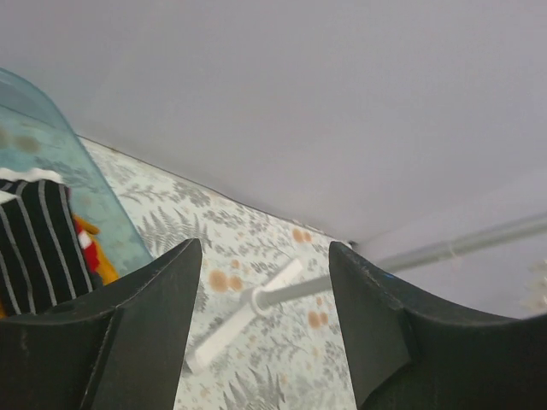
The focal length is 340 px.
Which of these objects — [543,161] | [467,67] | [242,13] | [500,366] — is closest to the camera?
[500,366]

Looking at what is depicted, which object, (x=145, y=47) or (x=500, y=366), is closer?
(x=500, y=366)

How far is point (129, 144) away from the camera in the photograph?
565mm

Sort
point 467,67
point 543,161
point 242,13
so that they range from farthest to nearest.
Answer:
1. point 543,161
2. point 467,67
3. point 242,13

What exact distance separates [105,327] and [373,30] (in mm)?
487

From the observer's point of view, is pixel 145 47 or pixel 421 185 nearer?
pixel 145 47

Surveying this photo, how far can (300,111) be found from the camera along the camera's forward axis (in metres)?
0.549

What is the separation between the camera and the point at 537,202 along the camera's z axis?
75.1 cm

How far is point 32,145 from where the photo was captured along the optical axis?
18.05 inches

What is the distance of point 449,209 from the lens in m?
0.881

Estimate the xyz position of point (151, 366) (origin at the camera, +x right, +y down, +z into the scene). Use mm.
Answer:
(-31, 43, 89)

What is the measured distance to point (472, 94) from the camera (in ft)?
1.819

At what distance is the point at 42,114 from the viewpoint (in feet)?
1.370

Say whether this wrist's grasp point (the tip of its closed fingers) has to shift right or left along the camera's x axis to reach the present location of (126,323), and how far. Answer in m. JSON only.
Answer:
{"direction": "left", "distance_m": 0.029}

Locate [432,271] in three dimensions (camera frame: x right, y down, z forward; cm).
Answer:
(43.0, 16.3, 86.2)

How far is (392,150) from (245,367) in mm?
487

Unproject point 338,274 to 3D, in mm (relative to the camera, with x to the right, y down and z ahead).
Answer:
(28, 26, 129)

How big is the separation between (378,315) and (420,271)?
89.5 cm

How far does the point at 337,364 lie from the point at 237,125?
0.541 meters

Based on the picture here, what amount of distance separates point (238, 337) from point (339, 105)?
0.424 meters

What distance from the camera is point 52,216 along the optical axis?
1.014ft

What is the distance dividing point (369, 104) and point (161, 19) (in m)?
0.339

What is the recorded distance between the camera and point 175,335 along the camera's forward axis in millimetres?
112

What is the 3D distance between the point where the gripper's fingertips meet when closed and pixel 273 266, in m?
0.571

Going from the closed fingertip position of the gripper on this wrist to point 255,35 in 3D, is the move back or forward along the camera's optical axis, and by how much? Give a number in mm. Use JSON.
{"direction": "forward", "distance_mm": 279}

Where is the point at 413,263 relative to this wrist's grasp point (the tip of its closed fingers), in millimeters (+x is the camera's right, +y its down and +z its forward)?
(193, 54, 287)

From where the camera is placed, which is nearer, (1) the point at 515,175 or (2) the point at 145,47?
(2) the point at 145,47
